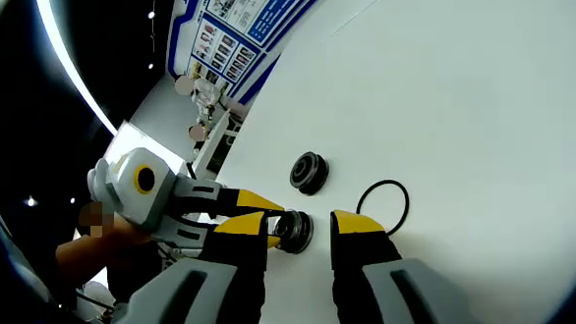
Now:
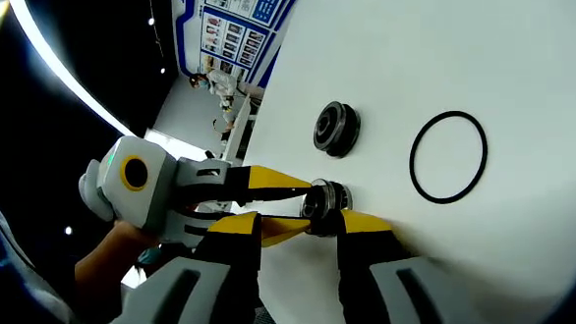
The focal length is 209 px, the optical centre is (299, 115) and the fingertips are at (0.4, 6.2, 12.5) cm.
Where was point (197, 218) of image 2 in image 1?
[188, 225]
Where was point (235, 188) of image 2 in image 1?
[225, 204]
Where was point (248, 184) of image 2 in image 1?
[236, 202]
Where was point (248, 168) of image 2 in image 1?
[237, 190]
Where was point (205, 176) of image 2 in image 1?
[200, 191]
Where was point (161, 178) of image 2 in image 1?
[163, 187]
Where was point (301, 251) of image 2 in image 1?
[271, 263]
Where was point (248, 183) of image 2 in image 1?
[236, 201]
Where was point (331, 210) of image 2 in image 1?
[297, 235]
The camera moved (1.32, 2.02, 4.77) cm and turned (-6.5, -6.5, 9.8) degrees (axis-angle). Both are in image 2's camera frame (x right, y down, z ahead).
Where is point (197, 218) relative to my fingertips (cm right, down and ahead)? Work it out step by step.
In image 1: (188, 225)
Lens distortion: significant, but it mostly cancels in the depth
With the camera's turn undone = (188, 225) rotated by (6.5, 6.5, -9.8) degrees = (238, 206)
Shift in x = 238 − 197 = 41 px
Pixels from centre = 238 − 299 = -61 px
Depth = (focal length × move right − pixels from centre × move ahead) ÷ shift = (209 × 1.32 − (-61) × 4.77) ÷ 41 = (275.88 − (-290.97)) ÷ 41 = 566.85 ÷ 41 = 13.8 cm
Right of the camera ≈ -8.2 cm
Down from the camera ≈ 8.3 cm
Offset = (right, down, depth) − fingertips = (-8.2, 8.3, 13.8) − (0.4, 6.2, 12.5) = (-8.6, 2.1, 1.3) cm
Is that point where the fingertips would close? no
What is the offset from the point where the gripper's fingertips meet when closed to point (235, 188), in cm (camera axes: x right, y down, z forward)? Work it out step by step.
In image 1: (225, 204)
Lens distortion: significant, but it mostly cancels in the depth
With the camera's turn undone = (225, 204) rotated by (6.5, 6.5, -9.8) degrees = (266, 184)
Shift in x = 266 − 235 = 31 px
Pixels from centre = 266 − 299 = -33 px
Depth = (focal length × move right − pixels from centre × move ahead) ÷ shift = (209 × 1.32 − (-33) × 4.77) ÷ 31 = (275.88 − (-157.41)) ÷ 31 = 433.29 ÷ 31 = 14.0 cm
Right of the camera ≈ -4.6 cm
Down from the camera ≈ 5.3 cm
Offset = (right, down, depth) − fingertips = (-4.6, 5.3, 14.0) − (0.4, 6.2, 12.5) = (-5.0, -0.9, 1.5) cm
Is that point where the fingertips would close? no
